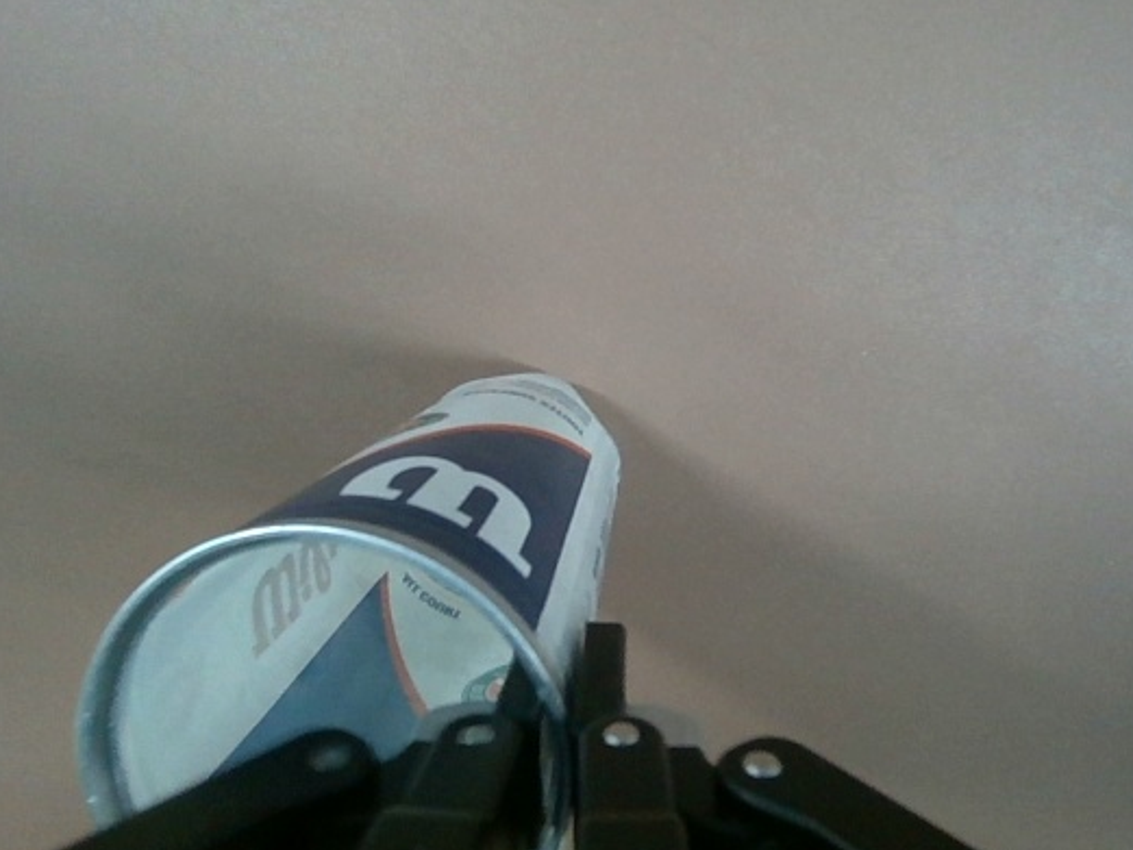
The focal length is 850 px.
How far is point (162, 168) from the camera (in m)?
0.317
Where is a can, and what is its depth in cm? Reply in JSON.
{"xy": [372, 605], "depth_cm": 20.2}
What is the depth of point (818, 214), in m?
0.312
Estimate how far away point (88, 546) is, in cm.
34.6
